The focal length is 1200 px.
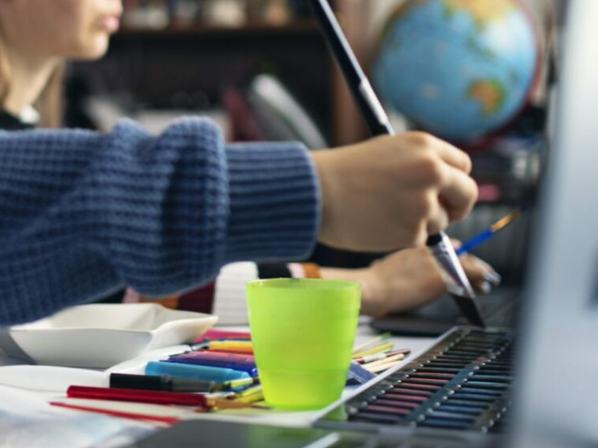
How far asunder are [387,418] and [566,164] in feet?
0.98

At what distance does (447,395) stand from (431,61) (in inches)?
69.1

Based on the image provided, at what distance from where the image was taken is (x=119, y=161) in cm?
57

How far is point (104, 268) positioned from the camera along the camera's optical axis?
0.58 m

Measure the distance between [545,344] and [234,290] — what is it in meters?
0.69

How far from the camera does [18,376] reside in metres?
0.80

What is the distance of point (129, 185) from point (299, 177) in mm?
85

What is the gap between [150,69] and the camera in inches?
118

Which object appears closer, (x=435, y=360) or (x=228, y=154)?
(x=228, y=154)

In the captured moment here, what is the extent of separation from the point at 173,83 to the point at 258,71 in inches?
9.0

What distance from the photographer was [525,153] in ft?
8.42

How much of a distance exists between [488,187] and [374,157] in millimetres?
1797

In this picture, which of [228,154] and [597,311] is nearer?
[597,311]

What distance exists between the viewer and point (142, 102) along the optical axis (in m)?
2.98

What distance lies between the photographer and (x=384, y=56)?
8.19 ft

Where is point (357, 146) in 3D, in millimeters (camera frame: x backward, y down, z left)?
(-636, -41, -30)

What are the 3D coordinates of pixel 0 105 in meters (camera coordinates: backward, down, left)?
(-1.59, -0.16, 0.40)

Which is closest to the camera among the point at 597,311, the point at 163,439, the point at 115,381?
the point at 597,311

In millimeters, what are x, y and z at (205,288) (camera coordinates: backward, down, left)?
(-1117, 60, 88)

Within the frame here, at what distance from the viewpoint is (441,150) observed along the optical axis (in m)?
0.61

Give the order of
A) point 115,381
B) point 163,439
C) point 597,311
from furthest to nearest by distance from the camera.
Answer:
point 115,381 → point 163,439 → point 597,311

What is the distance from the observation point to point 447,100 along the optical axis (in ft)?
7.96

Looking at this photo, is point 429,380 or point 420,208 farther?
point 429,380
